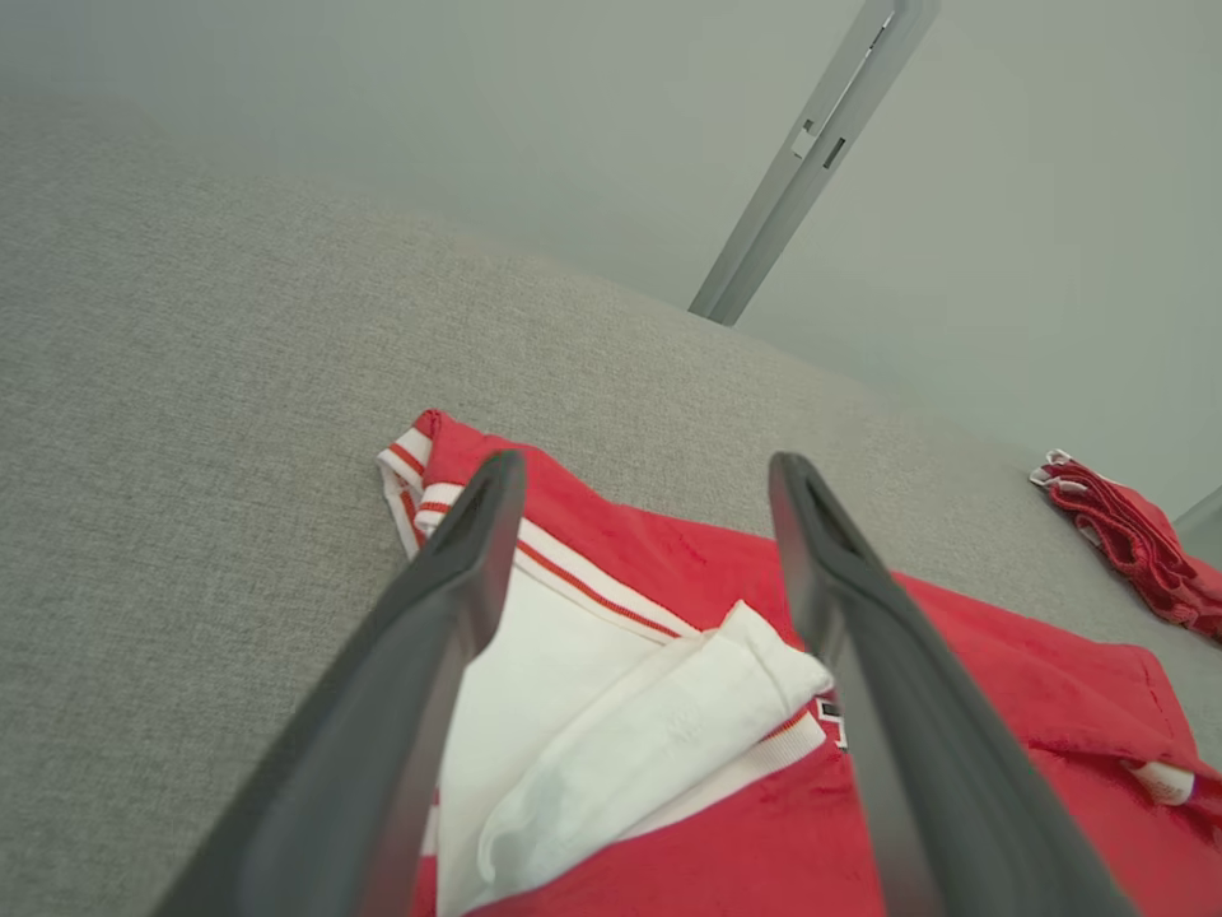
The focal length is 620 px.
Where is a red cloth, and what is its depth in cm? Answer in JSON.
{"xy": [1195, 596], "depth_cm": 43.6}
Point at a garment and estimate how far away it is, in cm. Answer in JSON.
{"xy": [754, 845], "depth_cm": 19.0}
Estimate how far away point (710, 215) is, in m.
0.740
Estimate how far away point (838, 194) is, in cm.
74.1
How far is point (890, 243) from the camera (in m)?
0.782
